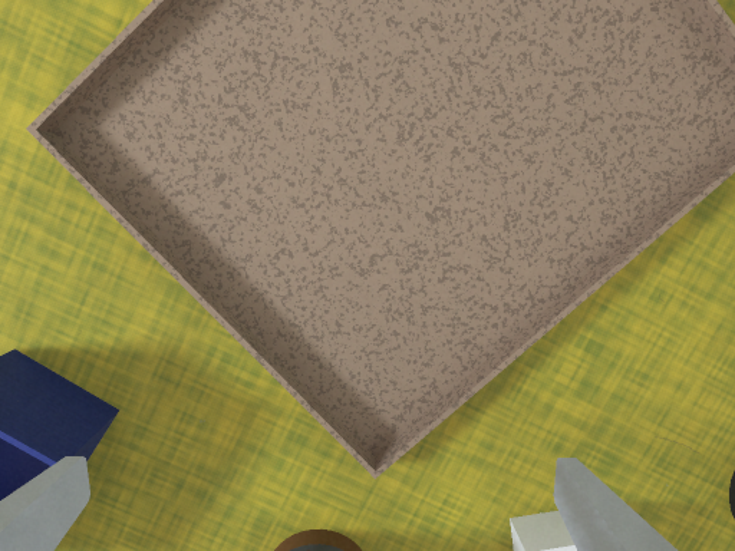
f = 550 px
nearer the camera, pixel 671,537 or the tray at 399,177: The tray at 399,177.
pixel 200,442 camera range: 34 cm.
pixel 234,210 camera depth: 31 cm.
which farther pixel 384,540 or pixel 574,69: Pixel 384,540.
